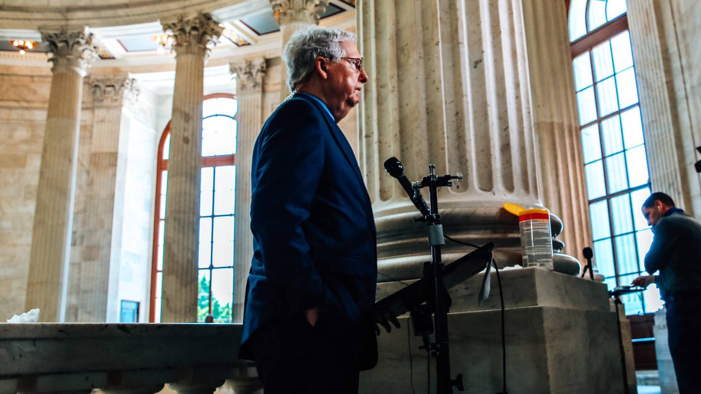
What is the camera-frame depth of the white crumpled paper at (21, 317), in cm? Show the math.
Opposite edges: (7, 319), (40, 316)
True span parallel to the image plane ≈ 30.5 cm
Span in pixels = √((40 − 7)² + (319 − 316)²) = 33 px
Focal length ≈ 710 px
Depth = focal length × true span ÷ span in pixels = 710 × 30.5 ÷ 33 = 656.2 cm
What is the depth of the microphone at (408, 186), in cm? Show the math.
Opposite edges: (387, 158), (430, 215)
True span parallel to the image plane ≈ 23.5 cm
Span in pixels = √((430 − 387)² + (215 − 158)²) = 71 px
Depth = focal length × true span ÷ span in pixels = 710 × 23.5 ÷ 71 = 235.0 cm
